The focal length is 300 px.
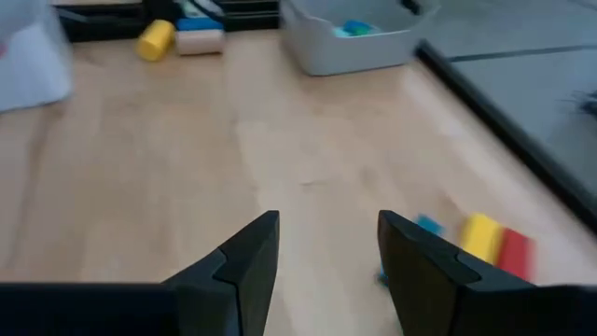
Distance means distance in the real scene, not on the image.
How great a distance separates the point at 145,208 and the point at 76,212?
5.5cm

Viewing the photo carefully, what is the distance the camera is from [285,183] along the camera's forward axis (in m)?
0.30

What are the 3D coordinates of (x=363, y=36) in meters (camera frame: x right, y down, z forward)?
(0.078, -0.169, 0.386)

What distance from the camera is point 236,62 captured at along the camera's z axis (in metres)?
0.42

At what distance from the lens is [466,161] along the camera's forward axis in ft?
1.11

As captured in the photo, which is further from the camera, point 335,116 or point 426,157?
point 335,116

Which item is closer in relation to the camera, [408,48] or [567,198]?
[567,198]

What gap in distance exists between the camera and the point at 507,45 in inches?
97.91

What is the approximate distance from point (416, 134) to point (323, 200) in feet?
0.50

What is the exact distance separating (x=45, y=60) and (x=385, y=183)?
370 millimetres

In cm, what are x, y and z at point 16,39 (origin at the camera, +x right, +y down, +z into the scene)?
(-26.5, -12.0, 27.9)

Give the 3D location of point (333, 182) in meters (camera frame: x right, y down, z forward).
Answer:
(0.031, 0.013, 0.302)

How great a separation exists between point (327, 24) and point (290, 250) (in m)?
0.26

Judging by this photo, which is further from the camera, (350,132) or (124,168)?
(350,132)

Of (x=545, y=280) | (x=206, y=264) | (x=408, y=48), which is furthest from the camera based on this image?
(x=408, y=48)

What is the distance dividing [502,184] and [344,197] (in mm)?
175

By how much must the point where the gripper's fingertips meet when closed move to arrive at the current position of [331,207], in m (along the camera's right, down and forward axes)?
(0.017, 0.017, 0.174)

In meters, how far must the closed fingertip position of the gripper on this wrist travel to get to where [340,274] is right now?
0.15

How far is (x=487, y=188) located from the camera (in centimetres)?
31.6

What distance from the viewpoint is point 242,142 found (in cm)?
32.6

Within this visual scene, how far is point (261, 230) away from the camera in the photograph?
0.283 ft

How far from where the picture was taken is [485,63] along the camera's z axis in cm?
227.4

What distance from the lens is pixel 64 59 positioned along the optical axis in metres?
0.36

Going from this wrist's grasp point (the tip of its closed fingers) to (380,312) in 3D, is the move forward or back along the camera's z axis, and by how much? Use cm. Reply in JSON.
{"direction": "forward", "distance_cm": 11.8}

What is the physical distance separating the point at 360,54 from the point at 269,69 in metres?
0.13

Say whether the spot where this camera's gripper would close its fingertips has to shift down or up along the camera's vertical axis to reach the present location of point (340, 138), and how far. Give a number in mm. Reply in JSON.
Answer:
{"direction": "up", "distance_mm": 53}

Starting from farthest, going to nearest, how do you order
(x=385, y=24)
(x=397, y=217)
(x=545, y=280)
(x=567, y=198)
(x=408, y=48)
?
(x=385, y=24), (x=408, y=48), (x=567, y=198), (x=545, y=280), (x=397, y=217)
